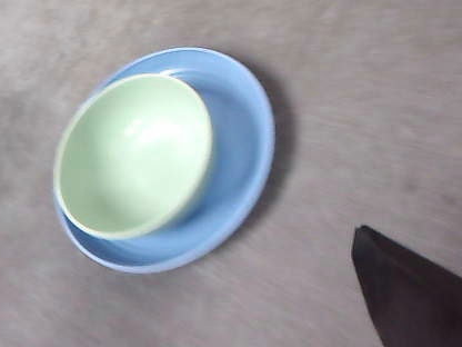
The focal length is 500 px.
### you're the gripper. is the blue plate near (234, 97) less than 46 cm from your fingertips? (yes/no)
Yes

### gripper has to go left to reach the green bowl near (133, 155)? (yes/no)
Yes

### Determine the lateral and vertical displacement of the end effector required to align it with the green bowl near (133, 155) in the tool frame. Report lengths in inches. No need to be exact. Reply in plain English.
To center the green bowl near (133, 155) on the tool axis, the gripper moves 1 in to the left and 4 in down.

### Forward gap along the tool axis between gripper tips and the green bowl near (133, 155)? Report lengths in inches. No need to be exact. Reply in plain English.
Projected onto the approach axis, the distance from the fingertips to the green bowl near (133, 155) comes to 12 in.

